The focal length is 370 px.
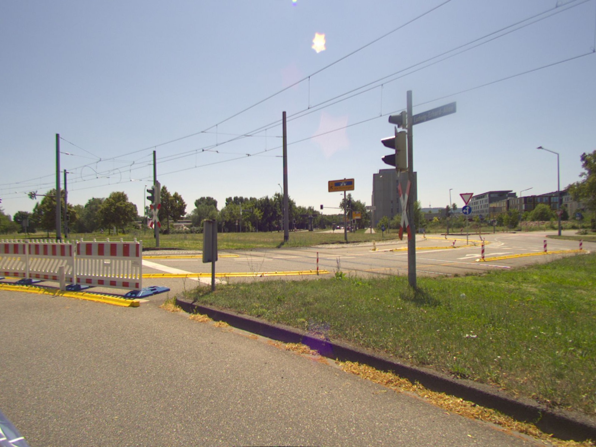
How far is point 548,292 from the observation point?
24.5 feet

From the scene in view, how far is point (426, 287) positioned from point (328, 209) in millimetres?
72751

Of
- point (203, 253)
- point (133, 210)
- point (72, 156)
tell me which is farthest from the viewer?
point (133, 210)

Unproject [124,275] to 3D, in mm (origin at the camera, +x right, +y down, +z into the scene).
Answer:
(-4806, 1384, 10048)

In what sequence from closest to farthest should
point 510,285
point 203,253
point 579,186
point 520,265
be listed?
point 510,285
point 520,265
point 203,253
point 579,186

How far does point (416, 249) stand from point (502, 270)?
29.1 ft

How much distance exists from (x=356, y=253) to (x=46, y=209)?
74629 mm

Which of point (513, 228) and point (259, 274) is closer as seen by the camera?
point (259, 274)

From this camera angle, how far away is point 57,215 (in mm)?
64351

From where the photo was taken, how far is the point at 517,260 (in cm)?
1362

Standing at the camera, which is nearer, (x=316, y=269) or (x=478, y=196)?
(x=316, y=269)

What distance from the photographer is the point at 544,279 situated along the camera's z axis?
8.88 meters

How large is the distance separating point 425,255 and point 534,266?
14.4ft

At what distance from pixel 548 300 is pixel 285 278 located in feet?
17.7

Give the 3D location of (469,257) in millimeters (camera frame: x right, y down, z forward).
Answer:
(6947, 1325, 15441)

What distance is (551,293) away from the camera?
24.5 ft

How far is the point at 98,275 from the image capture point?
954 centimetres

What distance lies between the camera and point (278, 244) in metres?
22.7

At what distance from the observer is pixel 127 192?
7345 cm

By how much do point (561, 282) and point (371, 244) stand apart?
1367 centimetres

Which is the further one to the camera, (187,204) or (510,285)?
(187,204)

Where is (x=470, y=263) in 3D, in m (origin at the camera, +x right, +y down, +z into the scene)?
(5.94, 1.35, 13.13)

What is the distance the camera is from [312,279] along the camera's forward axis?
9.45 m
